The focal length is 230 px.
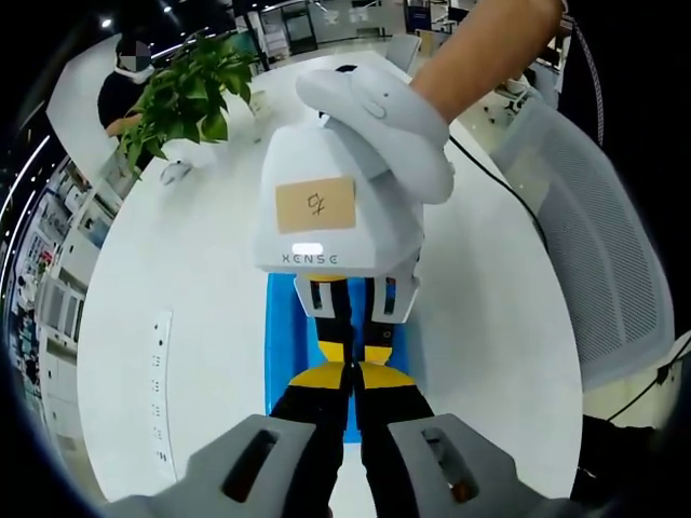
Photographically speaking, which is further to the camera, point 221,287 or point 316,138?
point 221,287

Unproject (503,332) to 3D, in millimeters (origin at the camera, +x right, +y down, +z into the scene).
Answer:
(170, 81, 202)

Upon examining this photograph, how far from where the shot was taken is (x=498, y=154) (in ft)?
1.084

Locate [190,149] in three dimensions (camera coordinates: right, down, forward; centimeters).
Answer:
(-40.9, -28.3, 42.7)

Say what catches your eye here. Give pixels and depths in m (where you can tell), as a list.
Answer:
- container (283, 336): 0.213 m
- mesh chair (583, 216)

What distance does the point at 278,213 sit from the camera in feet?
0.227

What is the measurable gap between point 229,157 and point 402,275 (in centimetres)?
53.4

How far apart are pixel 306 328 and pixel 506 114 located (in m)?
2.796

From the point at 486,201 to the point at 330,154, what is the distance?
31.7 cm

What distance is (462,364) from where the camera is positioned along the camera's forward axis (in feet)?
0.645

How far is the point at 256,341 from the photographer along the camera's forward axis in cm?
23.9

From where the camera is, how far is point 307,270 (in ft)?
0.242

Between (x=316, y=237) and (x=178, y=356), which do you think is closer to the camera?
(x=316, y=237)

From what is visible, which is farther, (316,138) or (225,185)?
(225,185)

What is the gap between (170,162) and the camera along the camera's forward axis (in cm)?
44.1

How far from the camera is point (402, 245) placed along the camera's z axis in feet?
0.245

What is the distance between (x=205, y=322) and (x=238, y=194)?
0.238 m

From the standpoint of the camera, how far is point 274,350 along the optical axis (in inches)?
7.48
